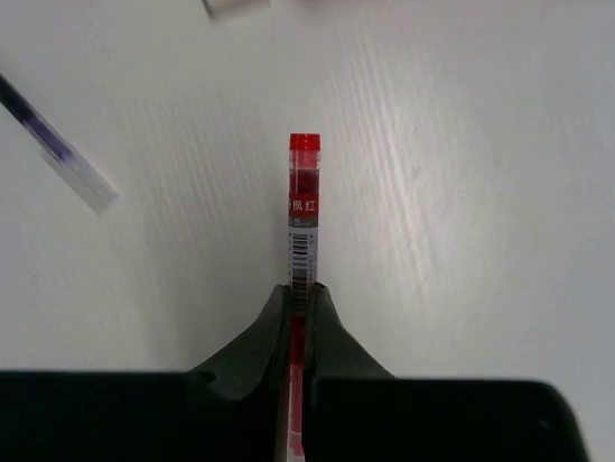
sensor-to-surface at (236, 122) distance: 22.8 cm
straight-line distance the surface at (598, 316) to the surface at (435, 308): 8.5 cm
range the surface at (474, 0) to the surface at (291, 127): 11.1 cm
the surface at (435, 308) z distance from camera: 22.4 cm
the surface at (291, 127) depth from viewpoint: 22.7 cm
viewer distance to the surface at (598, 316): 21.9 cm
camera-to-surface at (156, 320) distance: 23.3 cm
